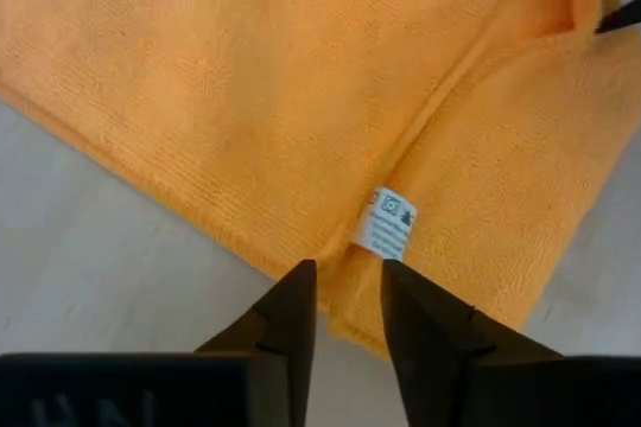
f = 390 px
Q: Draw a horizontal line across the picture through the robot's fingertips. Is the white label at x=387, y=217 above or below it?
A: Above.
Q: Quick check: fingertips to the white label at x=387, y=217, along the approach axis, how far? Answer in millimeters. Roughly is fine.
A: Approx. 20 mm.
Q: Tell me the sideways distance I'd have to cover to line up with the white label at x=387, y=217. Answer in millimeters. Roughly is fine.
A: 15 mm to the right.
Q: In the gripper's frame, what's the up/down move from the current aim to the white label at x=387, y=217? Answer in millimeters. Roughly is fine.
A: 13 mm up.
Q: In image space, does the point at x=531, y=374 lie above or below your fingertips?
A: Below.
